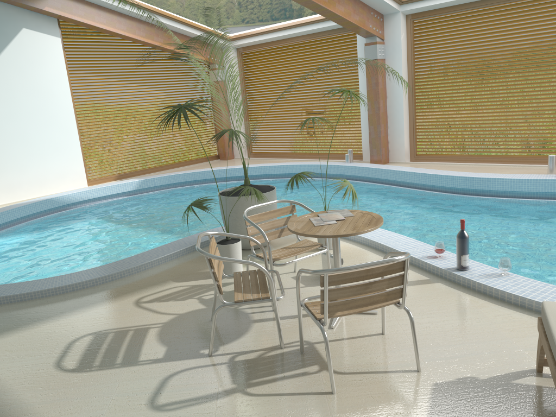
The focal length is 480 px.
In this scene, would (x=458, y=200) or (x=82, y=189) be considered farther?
(x=82, y=189)

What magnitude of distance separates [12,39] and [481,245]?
372 inches

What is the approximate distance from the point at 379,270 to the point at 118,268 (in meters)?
3.15

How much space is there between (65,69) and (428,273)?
9.28m

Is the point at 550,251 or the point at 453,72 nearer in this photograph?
the point at 550,251

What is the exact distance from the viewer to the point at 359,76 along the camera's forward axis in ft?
34.6

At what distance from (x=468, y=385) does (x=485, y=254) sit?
9.75ft

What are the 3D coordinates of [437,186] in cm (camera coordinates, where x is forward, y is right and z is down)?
(853, 283, -39)

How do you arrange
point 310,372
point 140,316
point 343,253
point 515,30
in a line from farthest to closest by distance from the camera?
point 515,30
point 343,253
point 140,316
point 310,372

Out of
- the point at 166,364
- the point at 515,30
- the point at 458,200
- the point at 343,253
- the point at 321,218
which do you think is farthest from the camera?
the point at 515,30

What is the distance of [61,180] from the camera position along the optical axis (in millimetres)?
10570

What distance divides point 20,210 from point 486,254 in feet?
26.4

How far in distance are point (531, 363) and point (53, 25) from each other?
10.8m

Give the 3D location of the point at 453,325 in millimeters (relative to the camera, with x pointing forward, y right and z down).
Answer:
(3333, 1216, 810)

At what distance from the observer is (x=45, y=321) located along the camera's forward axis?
4.02 m

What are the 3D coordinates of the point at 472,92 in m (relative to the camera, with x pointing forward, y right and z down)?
(9.53, 3.85, -2.29)

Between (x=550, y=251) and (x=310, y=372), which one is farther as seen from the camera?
(x=550, y=251)

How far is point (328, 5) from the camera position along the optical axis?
27.9 feet

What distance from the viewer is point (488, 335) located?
124 inches

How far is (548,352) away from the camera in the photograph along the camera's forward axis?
2.37 m

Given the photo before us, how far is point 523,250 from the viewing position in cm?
535

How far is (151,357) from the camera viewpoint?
3288 millimetres

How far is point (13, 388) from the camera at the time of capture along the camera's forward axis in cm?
306
